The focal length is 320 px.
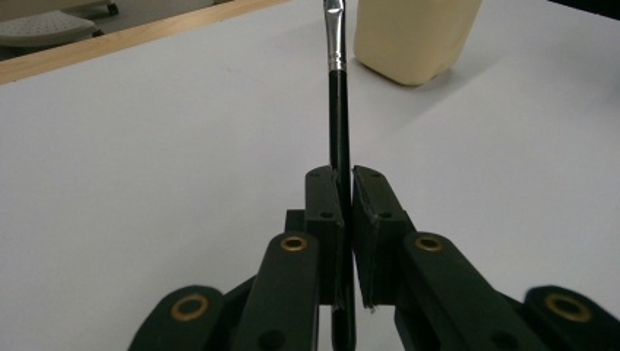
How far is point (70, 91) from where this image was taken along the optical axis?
265 mm

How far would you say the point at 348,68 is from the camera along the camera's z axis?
30.4 cm

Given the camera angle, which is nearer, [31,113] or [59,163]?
[59,163]

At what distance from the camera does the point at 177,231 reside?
17.9cm

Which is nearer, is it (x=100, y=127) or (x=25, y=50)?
(x=100, y=127)

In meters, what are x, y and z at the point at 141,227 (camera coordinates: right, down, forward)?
(-0.096, 0.029, 0.180)

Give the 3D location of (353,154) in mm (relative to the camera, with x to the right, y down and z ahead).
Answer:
(30, -15, 225)

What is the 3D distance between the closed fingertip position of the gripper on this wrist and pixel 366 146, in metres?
0.124

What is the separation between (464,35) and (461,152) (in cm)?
11.6

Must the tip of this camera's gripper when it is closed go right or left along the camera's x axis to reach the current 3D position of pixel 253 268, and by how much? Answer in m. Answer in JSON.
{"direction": "left", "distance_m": 0.039}

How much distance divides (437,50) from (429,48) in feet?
0.037

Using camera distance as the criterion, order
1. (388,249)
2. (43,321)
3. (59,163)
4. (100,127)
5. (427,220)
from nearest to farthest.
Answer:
(388,249)
(43,321)
(427,220)
(59,163)
(100,127)

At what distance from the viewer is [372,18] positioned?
0.261 m

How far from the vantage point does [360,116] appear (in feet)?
0.834

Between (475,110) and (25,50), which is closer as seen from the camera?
(475,110)

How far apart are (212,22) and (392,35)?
0.232 meters

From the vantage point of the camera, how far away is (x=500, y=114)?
0.262 m

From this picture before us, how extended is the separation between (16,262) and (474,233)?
24.9 cm

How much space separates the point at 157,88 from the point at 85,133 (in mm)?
69

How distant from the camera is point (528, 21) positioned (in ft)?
1.287

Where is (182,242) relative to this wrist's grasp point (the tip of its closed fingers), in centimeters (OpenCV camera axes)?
(-8.0, 2.9, 6.1)

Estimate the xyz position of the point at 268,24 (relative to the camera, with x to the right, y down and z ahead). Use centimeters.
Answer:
(-4.9, -17.5, 36.5)

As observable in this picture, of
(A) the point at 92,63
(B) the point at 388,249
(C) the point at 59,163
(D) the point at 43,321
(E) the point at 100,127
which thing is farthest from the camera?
(A) the point at 92,63

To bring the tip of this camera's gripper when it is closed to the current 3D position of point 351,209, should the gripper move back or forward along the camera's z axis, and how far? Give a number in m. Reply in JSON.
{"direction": "back", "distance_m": 0.022}

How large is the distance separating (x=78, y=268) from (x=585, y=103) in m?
0.395

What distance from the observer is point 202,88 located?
27.4 cm

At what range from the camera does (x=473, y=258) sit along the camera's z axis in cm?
17.3
